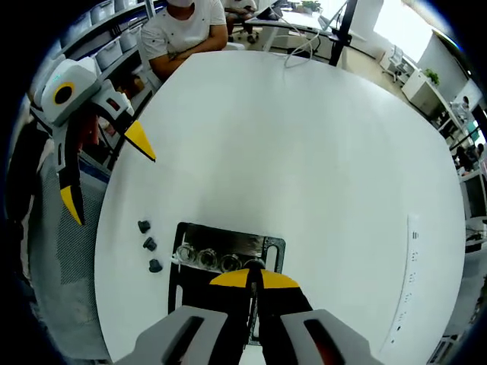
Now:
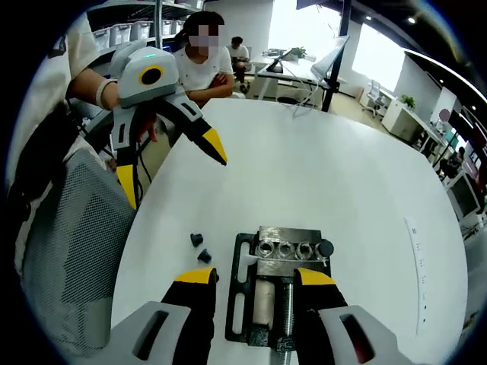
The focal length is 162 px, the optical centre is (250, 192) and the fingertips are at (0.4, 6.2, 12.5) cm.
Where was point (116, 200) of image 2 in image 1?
[91, 191]
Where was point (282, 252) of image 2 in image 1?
[203, 262]
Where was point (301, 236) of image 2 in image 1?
[232, 243]
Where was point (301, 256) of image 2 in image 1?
[223, 270]
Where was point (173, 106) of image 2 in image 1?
[99, 106]
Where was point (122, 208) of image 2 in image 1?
[97, 196]
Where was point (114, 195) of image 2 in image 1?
[88, 187]
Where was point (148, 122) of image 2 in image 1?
[84, 130]
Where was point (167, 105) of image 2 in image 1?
[94, 106]
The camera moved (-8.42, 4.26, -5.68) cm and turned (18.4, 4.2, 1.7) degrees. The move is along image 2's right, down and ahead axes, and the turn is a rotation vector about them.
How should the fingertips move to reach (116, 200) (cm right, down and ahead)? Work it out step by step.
In image 1: (91, 191)
Lens distortion: too large to triangulate
Estimated depth ~ 21.2 cm
Right of the camera ~ -23.6 cm
Down from the camera ~ 1.4 cm
From the fingertips = (right, down, depth) - fingertips = (-23.6, 1.4, 21.2) - (0.4, 6.2, 12.5) = (-24.0, -4.8, 8.7) cm
Is that point where the fingertips would close? no
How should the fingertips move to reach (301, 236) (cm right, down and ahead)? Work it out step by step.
In image 1: (232, 243)
Lens distortion: small
Corrected for the turn = (232, 243) rotated by (-18.4, -4.2, -1.7) degrees = (218, 311)
Shift in x = 218 - 301 = -83 px
Pixels from centre = 218 - 250 = -32 px
Depth = (focal length * move right - pixels from centre * move ahead) / shift = (162 * (-8.42) - (-32) * (-5.68)) / (-83) = (-1364.04 - 181.76) / (-83) = -1545.8 / (-83) = 18.6 cm
Right of the camera ~ 6.2 cm
Down from the camera ~ 5.3 cm
From the fingertips = (right, down, depth) - fingertips = (6.2, 5.3, 18.6) - (0.4, 6.2, 12.5) = (5.8, -0.9, 6.1) cm
Is that point where the fingertips would close? no
